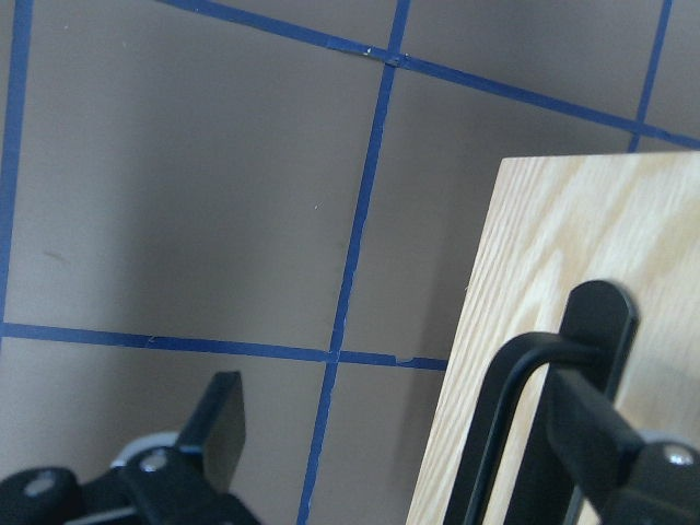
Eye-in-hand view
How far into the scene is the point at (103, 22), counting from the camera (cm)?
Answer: 33.2 cm.
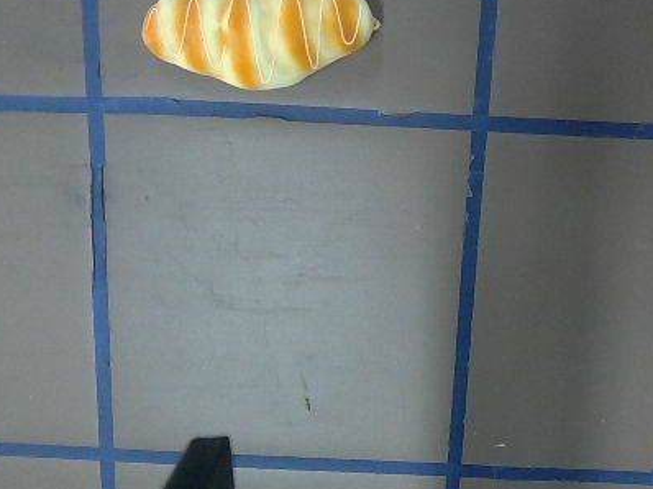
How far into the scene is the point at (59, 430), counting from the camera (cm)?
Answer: 55.4 cm.
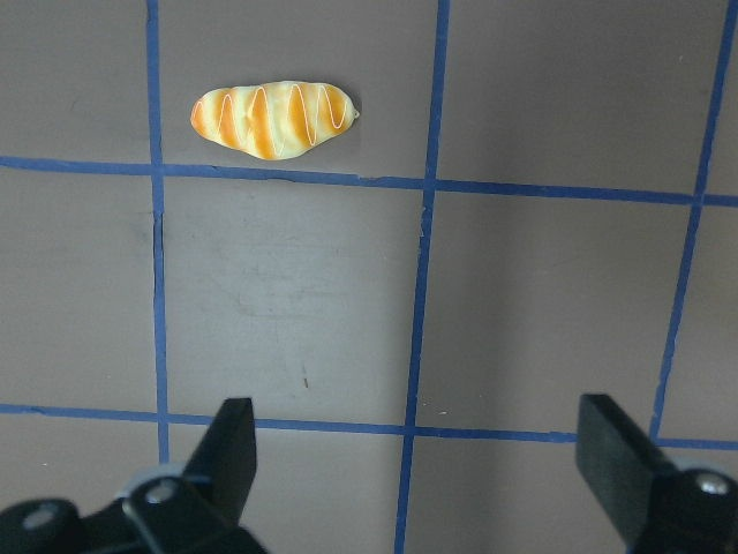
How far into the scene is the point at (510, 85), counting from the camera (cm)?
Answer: 46.2 cm.
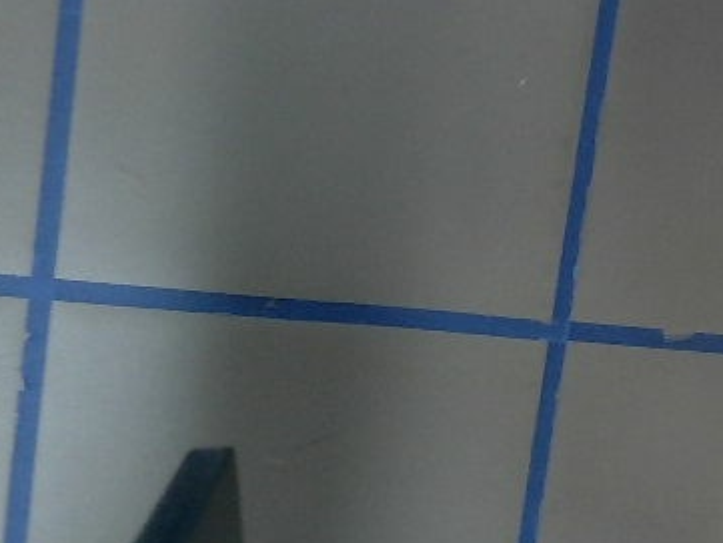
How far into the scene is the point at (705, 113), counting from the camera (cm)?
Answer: 44.7 cm.
